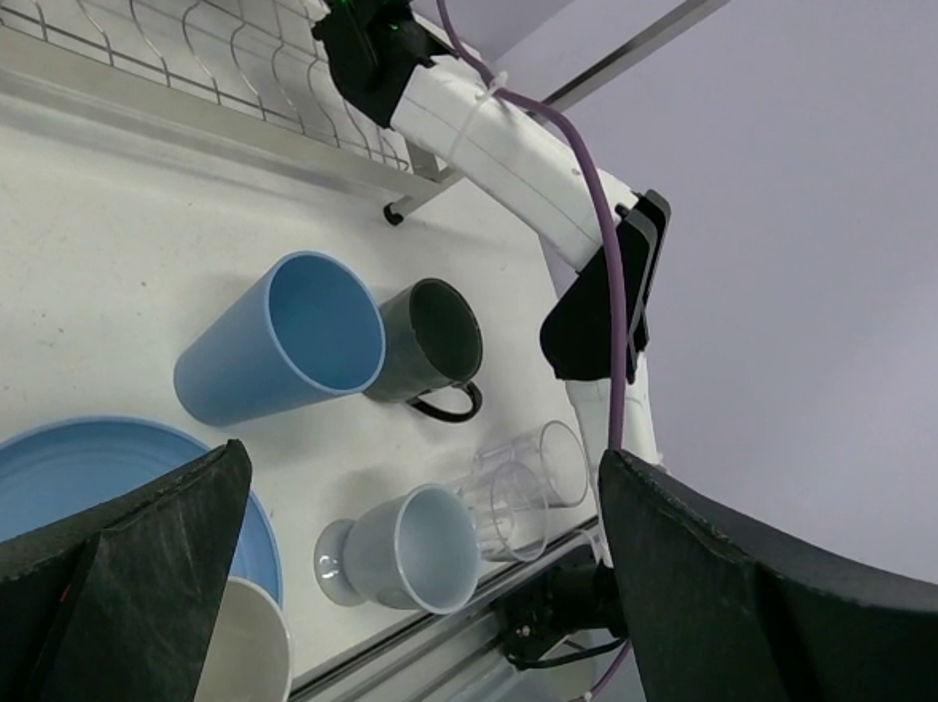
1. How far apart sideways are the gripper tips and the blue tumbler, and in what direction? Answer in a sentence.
It's 94 millimetres to the left.
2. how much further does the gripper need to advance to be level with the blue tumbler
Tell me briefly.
About 208 millimetres.
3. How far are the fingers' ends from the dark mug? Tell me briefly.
387 millimetres, roughly.
